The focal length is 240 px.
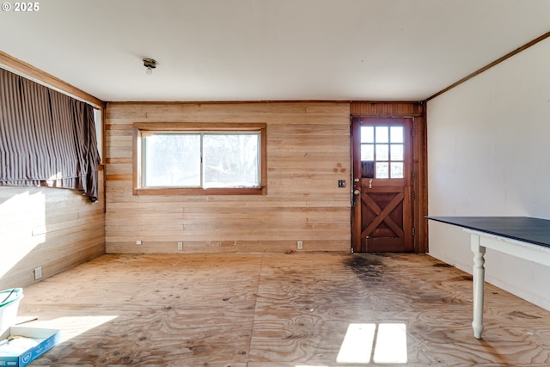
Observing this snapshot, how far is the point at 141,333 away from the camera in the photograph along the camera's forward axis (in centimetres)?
190

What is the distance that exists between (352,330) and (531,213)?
2.09 m

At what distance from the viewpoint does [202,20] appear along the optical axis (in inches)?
79.2

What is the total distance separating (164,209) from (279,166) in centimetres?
201

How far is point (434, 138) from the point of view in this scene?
12.5 feet

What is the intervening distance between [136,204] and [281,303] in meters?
2.98

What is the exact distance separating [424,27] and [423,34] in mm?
123

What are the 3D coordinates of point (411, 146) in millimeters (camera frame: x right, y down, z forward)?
(2260, -613, 4059)

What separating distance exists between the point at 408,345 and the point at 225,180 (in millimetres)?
3182

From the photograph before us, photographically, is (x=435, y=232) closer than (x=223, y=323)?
No

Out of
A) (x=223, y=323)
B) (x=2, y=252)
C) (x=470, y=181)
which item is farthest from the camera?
(x=470, y=181)

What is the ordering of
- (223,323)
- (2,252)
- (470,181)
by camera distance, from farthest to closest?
(470,181)
(2,252)
(223,323)

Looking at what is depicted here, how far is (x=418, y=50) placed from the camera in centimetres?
247

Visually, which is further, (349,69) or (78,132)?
(78,132)

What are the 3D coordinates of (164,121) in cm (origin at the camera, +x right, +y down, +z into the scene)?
(-182, -102, 403)

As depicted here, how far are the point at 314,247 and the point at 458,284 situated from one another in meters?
1.90

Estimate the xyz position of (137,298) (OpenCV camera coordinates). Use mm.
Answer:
(-1392, 1162, 2469)

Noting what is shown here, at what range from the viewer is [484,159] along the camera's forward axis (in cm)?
288

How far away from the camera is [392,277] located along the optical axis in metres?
2.99

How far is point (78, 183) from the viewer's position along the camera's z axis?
3.49m

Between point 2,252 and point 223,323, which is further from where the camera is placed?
point 2,252

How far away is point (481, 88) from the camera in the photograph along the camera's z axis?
115 inches

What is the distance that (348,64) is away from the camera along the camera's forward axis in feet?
9.12
